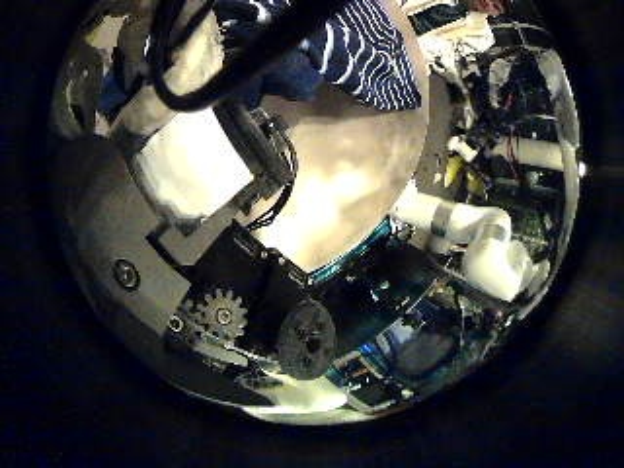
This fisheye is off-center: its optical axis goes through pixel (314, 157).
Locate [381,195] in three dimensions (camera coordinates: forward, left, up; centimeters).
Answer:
(27.0, -13.2, -7.5)

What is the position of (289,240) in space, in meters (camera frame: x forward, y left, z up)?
(0.203, 0.037, -0.125)

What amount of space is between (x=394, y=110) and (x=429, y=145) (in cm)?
194.7

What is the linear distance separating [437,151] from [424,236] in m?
1.485

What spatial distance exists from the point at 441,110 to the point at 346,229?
259.8 centimetres

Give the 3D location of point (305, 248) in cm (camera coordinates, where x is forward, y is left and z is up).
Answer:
(21.5, 1.5, -14.7)

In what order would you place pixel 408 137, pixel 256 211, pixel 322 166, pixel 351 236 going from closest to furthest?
pixel 256 211
pixel 322 166
pixel 351 236
pixel 408 137

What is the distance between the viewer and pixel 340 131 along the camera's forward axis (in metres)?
0.221

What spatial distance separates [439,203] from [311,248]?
31.6 centimetres

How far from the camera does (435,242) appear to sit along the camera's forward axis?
193.1 centimetres

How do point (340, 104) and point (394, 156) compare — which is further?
point (394, 156)

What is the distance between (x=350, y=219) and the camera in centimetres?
24.4

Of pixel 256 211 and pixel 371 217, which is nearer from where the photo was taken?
pixel 256 211

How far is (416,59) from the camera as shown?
302 mm

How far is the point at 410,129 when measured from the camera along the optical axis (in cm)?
29.4

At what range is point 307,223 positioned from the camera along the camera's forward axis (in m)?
0.212

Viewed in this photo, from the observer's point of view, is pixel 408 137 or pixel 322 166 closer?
pixel 322 166

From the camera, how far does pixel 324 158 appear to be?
0.703 ft

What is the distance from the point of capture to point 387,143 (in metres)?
0.264

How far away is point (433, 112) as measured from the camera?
1643mm

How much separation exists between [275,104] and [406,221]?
0.421 metres

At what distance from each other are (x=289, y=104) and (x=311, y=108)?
0.031 meters

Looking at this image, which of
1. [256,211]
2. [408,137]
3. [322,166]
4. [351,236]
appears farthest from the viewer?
[408,137]
